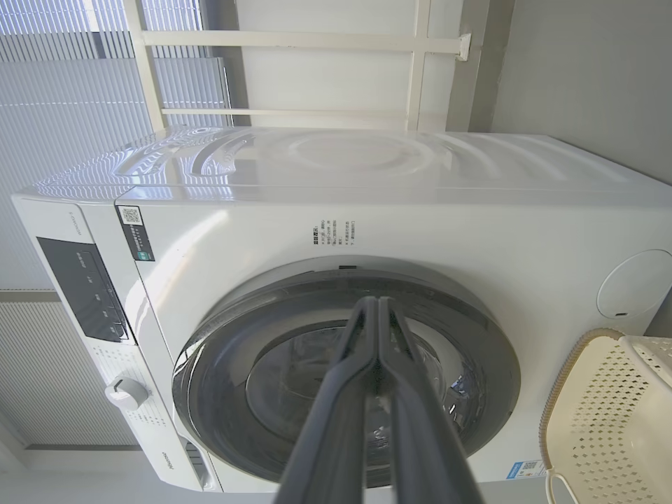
Work out how far the point at (24, 353) is from the camera's viewpoint. (in centimeters) No need to be exact. Say it as you would aloud.
Answer:
One hundred fifty-seven centimetres.
If you stretched a string from the point at (248, 269) straight to the point at (649, 121), how long would it be? (in centimeters) No need to be exact. Say it as you would aloud.
Answer:
Fifty-nine centimetres.
Is the point at (248, 269) nearer the camera than the point at (27, 418), or is it the reverse?
Answer:
The point at (248, 269).
Compute the depth of the point at (61, 444) in camera coordinates. (in centimeters) No need to be exact. Say it as you would aloud.
Answer:
One hundred eighty-nine centimetres.
the depth at the point at (150, 267)? (in centimeters) No need to be exact. Say it as you would aloud.
Answer:
Thirty-nine centimetres.
i need the depth for the point at (649, 121)
(in centimeters) No need to be exact. Say it as you would aloud.
Answer:
Forty-four centimetres.
